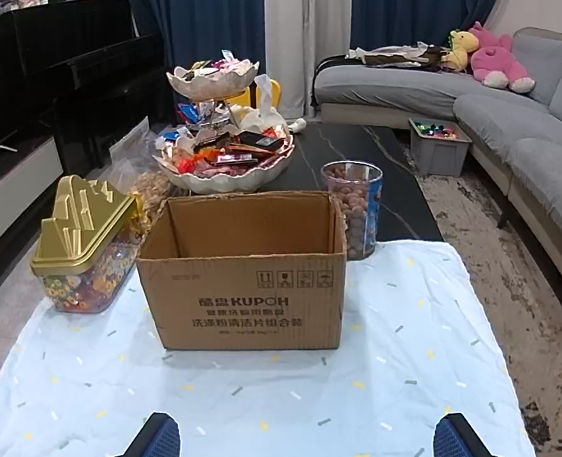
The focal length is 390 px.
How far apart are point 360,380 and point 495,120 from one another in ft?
4.71

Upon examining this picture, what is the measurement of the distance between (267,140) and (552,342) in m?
0.97

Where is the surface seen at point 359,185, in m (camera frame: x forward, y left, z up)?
(0.580, -0.116, 0.066)

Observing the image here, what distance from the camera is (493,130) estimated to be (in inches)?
56.41

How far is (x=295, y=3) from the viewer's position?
7.852ft

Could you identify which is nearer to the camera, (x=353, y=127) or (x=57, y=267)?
(x=57, y=267)

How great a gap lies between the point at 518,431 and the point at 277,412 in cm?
28.7

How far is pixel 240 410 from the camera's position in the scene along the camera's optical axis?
412 millimetres

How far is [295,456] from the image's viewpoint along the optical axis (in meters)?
0.36

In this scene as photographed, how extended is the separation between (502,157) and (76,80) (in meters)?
1.88

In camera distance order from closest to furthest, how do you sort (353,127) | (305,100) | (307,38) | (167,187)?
(167,187) → (353,127) → (307,38) → (305,100)

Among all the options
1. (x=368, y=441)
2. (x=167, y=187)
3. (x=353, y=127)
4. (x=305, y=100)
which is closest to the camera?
(x=368, y=441)

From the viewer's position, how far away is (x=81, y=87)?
1723 millimetres

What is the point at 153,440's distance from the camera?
92 mm

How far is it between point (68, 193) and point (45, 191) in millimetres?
1366

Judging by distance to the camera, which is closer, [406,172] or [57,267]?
[57,267]

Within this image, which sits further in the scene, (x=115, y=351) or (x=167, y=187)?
(x=167, y=187)

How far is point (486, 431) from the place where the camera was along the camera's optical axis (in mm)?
355

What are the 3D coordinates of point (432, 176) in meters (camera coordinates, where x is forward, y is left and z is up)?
(1.859, -0.742, 0.280)

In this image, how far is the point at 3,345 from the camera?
3.487 feet

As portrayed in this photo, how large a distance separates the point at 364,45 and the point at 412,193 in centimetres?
215.7

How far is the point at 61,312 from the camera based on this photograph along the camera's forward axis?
568mm

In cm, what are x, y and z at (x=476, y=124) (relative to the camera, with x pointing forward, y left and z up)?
(158.7, -85.8, 50.4)
